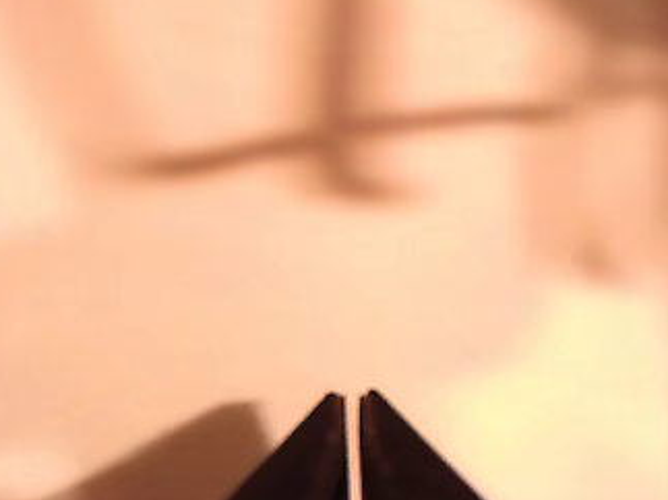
### How far is the spot at pixel 460,213 from where the picture was taken? No need to be exact.
0.18 metres.

### Distance of the spot at pixel 302,151 from the lens? No need to be exact.
0.16 metres.

### What's the camera depth reading for the spot at pixel 377,215? No need to be exact.
0.17 metres.

### How far does the camera sit from the spot at pixel 300,300? No need to be exact.
0.16 metres.

### Which object, the spot at pixel 456,189 or the spot at pixel 17,246, has more distance to the camera?
The spot at pixel 456,189.

### What's the distance from my viewpoint to the spot at pixel 323,424? No need to be exact.
0.12 metres.

